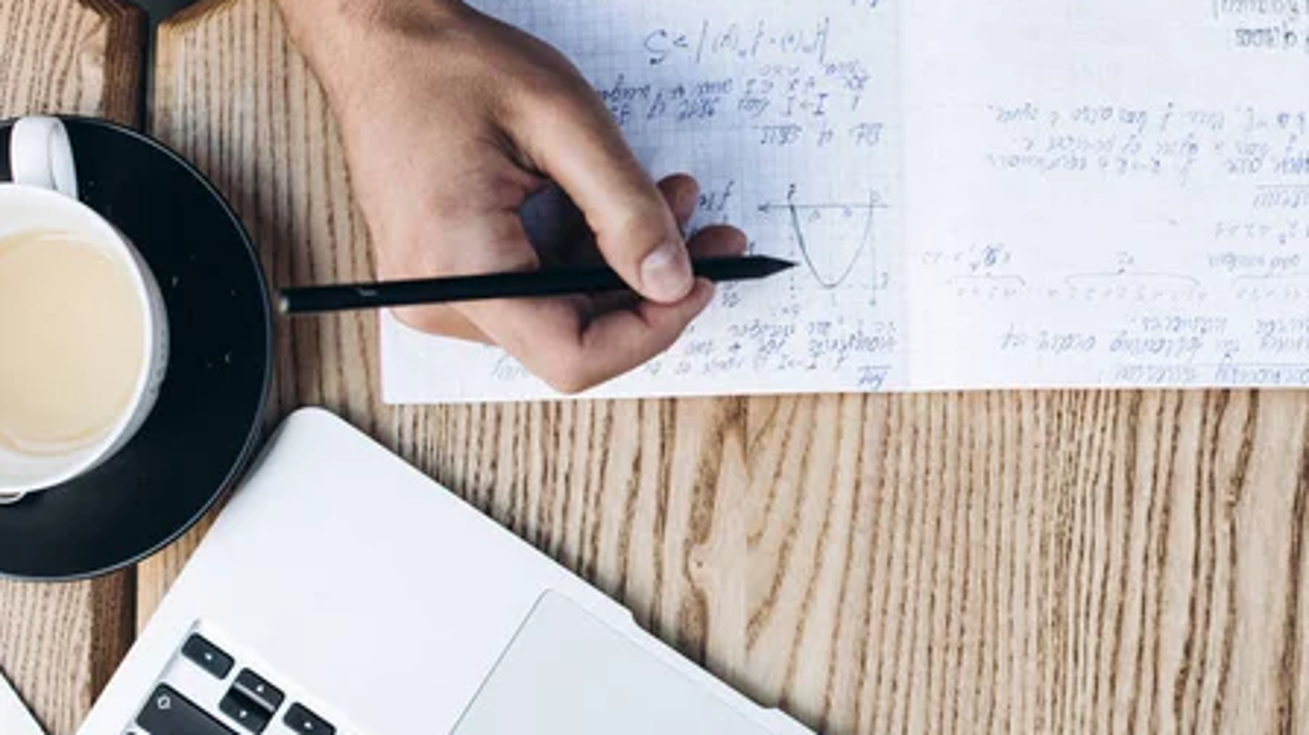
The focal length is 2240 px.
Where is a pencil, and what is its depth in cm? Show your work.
Location: (508, 285)
Edge pixels: (279, 303), (789, 267)
Size in pixels = √((789 − 279)² + (303 − 267)²) = 511 px
Actual size ≈ 15.8 cm
Distance = focal length × actual size ÷ size in pixels = 2240 × 15.8 ÷ 511 = 69.3 cm
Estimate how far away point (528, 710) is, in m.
0.738
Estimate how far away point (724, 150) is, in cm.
75.4
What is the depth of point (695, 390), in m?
0.748
